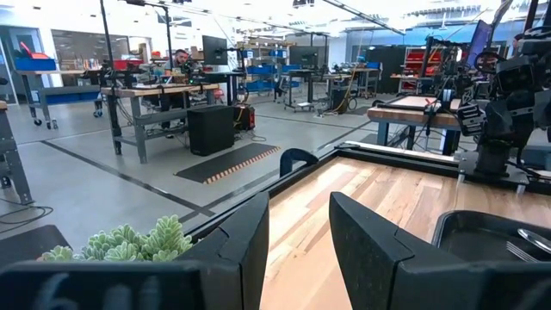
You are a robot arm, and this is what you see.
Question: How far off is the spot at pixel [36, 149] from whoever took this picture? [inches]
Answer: 148.3 inches

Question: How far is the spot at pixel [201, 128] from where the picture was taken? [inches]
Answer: 140.0 inches

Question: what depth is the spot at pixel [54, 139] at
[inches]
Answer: 169.1 inches

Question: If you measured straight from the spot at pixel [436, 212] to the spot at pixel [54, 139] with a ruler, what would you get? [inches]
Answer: 210.8 inches

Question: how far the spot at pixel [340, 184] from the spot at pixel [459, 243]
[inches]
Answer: 10.2 inches

